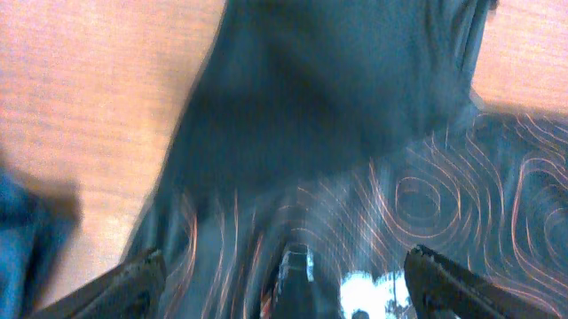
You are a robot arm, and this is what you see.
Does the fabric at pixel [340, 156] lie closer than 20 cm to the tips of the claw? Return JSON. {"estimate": true}
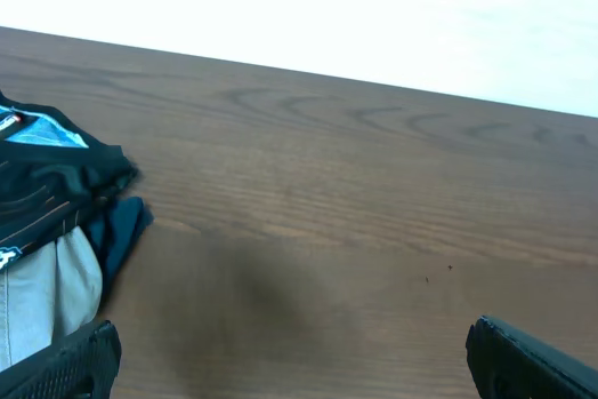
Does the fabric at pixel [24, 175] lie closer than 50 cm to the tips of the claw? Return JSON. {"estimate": true}
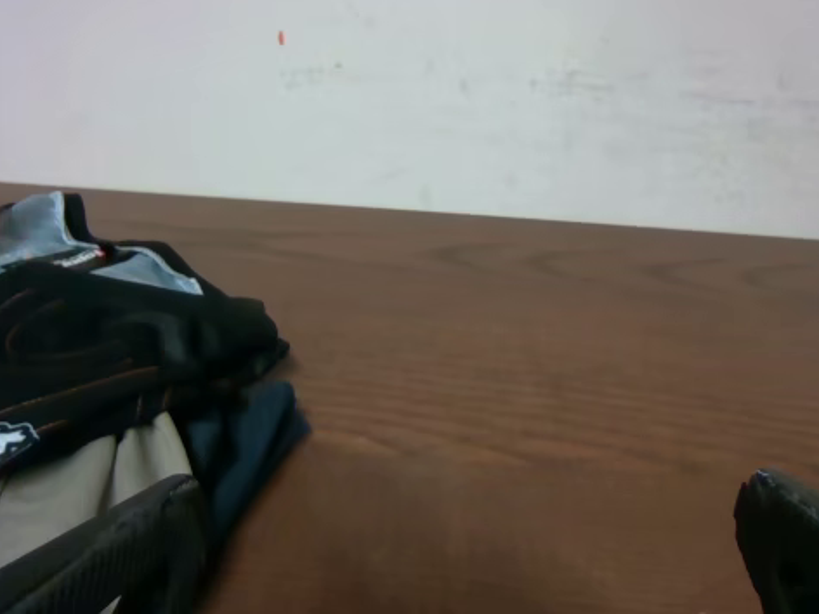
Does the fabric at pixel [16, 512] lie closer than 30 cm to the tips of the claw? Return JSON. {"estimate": true}
